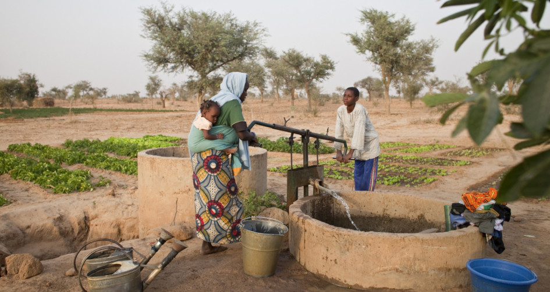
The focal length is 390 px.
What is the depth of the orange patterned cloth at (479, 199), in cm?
316.6
